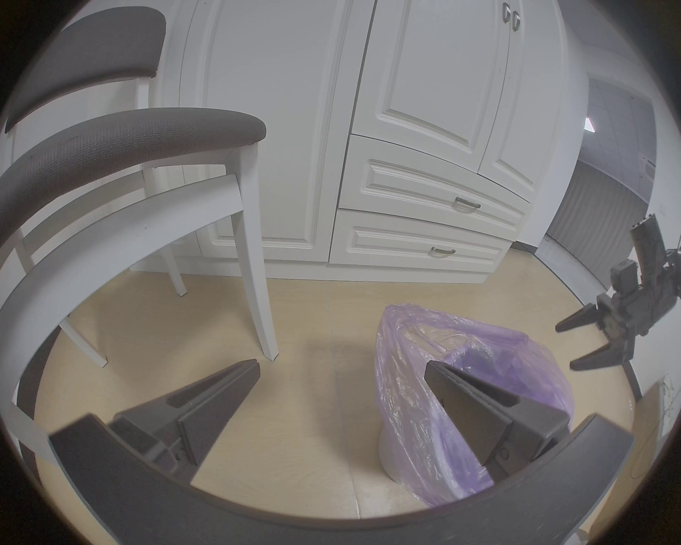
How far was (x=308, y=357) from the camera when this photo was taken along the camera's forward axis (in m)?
0.414

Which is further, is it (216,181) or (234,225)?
(234,225)

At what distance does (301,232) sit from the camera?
49.7 cm

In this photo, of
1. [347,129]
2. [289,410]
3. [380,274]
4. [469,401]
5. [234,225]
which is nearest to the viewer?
[469,401]

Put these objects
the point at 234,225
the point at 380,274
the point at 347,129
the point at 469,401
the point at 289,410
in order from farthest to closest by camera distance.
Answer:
the point at 380,274 → the point at 347,129 → the point at 289,410 → the point at 234,225 → the point at 469,401

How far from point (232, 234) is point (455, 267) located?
31.57 inches

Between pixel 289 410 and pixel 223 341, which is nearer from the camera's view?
pixel 289 410

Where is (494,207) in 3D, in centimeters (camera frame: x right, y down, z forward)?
(53.4, -22.7, 50.0)

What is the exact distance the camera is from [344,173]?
1.336 ft

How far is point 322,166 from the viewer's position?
0.392 m

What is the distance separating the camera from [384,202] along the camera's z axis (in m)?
0.466

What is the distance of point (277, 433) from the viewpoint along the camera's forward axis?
0.270 meters

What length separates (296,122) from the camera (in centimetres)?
32.2

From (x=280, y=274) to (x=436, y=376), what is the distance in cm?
57.3

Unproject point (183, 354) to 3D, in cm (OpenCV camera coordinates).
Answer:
(-38.4, 19.8, 34.0)

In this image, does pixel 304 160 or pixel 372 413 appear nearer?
pixel 372 413

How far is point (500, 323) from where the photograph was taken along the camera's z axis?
592mm

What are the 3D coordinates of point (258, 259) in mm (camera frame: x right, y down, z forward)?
(-108, -18, 229)

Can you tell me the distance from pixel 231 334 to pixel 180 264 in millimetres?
336

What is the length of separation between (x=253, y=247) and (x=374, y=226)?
1.247 ft

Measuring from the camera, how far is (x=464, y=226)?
541 millimetres

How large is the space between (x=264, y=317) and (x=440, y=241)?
582 millimetres

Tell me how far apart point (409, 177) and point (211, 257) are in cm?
62.3
